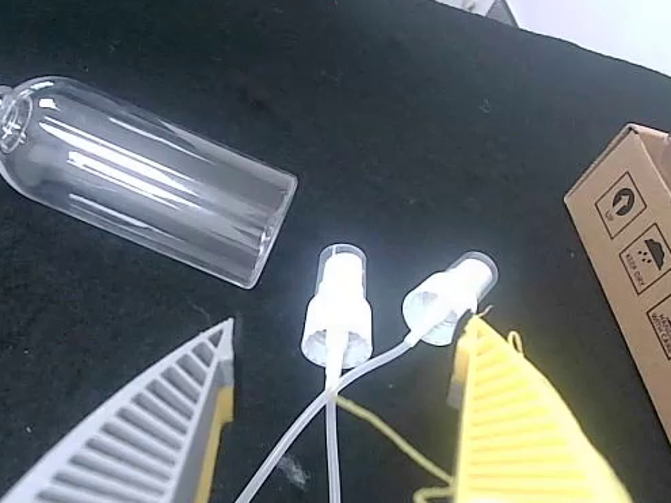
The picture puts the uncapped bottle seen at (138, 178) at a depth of twenty centimetres.
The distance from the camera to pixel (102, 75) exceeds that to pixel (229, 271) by six centimetres.
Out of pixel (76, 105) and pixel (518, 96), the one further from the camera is pixel (518, 96).
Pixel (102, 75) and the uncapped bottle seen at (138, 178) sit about ten centimetres from each other.
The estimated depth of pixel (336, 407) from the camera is twenty-one centimetres.
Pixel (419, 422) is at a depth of twenty-two centimetres.
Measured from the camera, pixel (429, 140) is thirty-three centimetres away.
